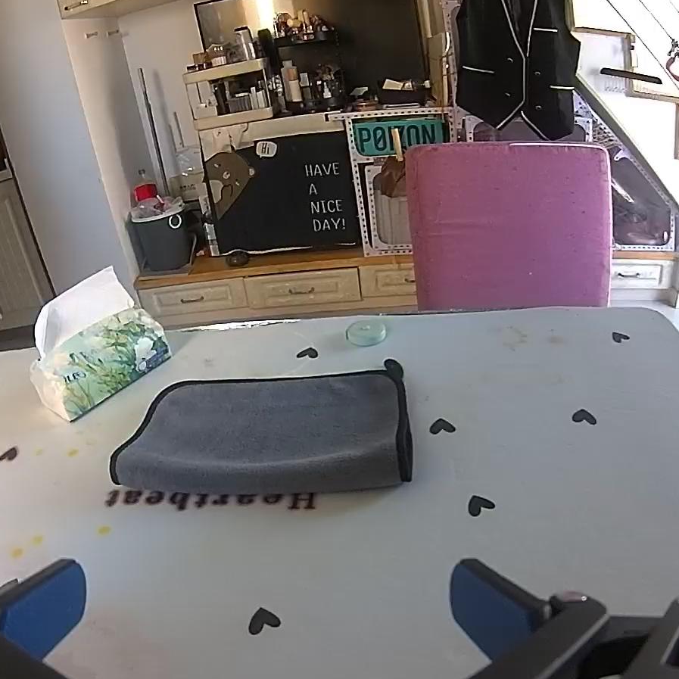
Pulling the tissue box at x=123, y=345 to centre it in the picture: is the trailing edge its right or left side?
left
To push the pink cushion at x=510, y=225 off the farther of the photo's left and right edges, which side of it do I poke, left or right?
right
